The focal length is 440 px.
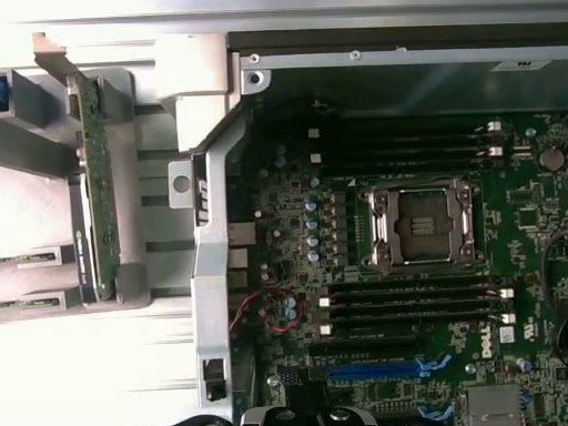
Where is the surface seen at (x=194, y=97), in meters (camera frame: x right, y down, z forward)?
(-0.044, -0.057, 0.215)

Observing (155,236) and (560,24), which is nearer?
(560,24)

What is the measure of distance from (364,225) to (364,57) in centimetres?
17.2

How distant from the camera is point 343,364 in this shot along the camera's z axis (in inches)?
14.09

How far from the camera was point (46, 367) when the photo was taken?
0.367m

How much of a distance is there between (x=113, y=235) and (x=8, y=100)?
0.435 ft

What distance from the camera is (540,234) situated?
36.7cm

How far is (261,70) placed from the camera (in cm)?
21.7

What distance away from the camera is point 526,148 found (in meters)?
0.370

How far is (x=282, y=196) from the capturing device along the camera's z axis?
1.185 ft

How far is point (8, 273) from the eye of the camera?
362 millimetres

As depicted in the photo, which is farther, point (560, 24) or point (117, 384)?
point (117, 384)

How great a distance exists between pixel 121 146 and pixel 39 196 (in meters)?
0.081

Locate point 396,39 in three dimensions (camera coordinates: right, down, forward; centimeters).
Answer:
(5.6, -8.6, 21.7)

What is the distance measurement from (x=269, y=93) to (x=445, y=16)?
0.694ft

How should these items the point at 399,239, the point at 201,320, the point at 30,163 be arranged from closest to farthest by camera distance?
the point at 201,320 → the point at 30,163 → the point at 399,239

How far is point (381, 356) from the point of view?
359 mm

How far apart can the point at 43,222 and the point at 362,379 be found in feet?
0.974

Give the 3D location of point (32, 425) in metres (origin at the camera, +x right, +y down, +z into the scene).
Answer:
(-0.215, 0.181, 0.365)

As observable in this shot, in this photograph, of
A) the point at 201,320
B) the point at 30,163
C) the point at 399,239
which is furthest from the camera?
the point at 399,239

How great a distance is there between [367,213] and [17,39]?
0.342m

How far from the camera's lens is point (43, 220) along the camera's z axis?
14.35 inches

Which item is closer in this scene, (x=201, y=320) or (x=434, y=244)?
(x=201, y=320)
